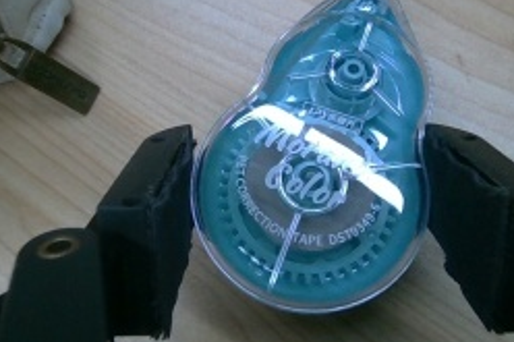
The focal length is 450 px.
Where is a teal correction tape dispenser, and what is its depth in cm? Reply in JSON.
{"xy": [309, 191], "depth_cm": 7.9}
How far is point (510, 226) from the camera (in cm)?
6.8
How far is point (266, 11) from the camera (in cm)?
14.3
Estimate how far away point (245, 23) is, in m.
0.141
